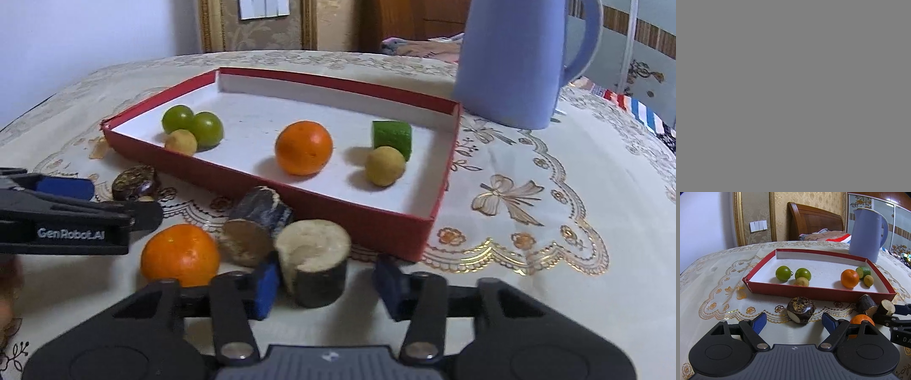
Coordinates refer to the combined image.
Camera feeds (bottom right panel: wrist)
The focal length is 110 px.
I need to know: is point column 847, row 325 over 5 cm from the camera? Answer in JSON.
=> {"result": true}
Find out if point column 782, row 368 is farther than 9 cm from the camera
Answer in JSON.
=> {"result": false}
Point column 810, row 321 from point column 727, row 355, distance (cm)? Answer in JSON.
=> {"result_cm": 13.2}
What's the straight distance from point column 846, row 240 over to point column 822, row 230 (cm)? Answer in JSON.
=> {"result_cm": 39.0}
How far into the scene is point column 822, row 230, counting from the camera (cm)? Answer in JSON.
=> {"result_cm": 139.4}
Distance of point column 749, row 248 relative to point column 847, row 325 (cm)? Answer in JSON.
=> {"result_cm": 55.2}
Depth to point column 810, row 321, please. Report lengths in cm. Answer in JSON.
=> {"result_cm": 16.0}
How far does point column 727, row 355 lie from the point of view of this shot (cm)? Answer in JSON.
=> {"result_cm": 4.4}
